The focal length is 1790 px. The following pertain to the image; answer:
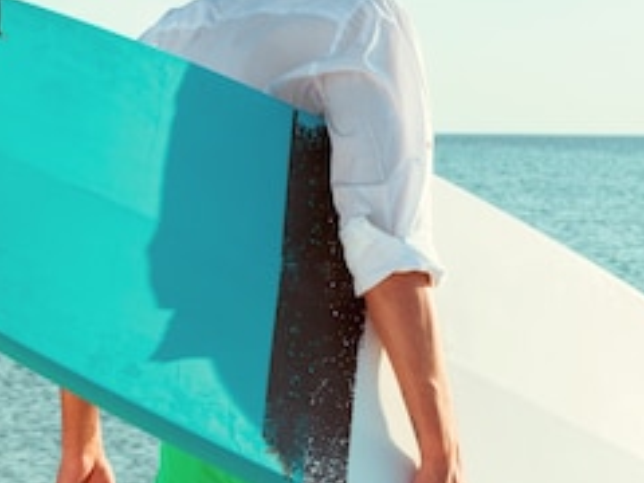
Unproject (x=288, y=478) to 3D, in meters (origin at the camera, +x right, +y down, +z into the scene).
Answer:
(-0.03, 0.25, 1.87)

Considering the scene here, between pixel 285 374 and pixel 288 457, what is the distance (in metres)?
0.11

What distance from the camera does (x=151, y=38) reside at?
2156mm

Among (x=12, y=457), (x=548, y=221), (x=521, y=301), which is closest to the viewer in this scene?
(x=521, y=301)

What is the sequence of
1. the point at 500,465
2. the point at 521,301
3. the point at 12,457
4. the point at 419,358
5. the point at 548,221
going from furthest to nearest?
the point at 548,221 > the point at 12,457 > the point at 521,301 > the point at 500,465 > the point at 419,358

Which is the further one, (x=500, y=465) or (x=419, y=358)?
(x=500, y=465)

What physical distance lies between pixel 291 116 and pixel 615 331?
3.54ft

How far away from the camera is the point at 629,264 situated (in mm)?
24670

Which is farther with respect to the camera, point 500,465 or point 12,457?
point 12,457

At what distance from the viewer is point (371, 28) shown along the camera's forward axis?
1867 mm

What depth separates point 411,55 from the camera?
1872 millimetres

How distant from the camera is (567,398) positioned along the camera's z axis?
2522 mm

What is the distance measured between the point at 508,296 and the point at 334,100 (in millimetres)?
851

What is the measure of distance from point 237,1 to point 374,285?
0.39 metres

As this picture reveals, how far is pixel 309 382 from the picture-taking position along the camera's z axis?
195 cm

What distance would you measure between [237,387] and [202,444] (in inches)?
3.7

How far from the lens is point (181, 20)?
211 cm

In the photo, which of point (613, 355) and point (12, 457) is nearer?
point (613, 355)

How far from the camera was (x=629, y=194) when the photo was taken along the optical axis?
48040 millimetres

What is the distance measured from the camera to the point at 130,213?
6.70ft

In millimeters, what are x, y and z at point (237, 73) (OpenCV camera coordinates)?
(-95, -189, 2022)

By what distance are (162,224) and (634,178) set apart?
60.2 meters

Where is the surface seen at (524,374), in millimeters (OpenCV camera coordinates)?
(283, 185, 2484)
